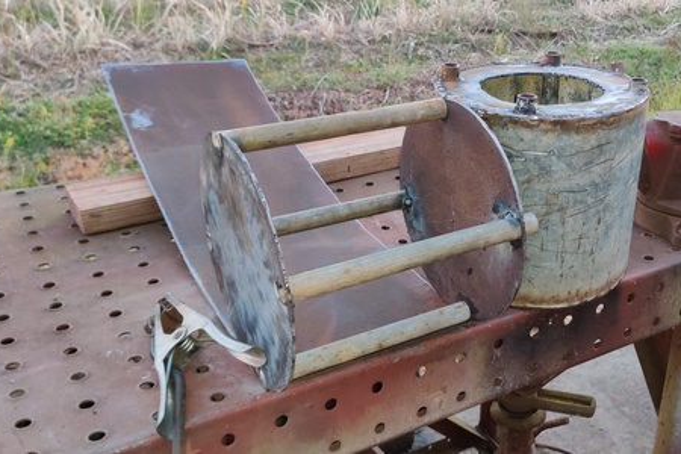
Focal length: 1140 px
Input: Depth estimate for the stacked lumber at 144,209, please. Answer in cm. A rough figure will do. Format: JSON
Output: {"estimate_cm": 172}
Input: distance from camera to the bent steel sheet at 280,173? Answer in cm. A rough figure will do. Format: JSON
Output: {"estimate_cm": 175}
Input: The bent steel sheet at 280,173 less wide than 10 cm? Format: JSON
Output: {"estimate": false}
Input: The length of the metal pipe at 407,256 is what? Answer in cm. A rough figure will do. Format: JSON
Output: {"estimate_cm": 28}
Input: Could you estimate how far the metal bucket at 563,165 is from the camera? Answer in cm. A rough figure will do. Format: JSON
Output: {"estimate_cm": 140}
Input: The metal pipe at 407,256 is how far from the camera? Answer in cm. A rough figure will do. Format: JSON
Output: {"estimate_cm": 128}
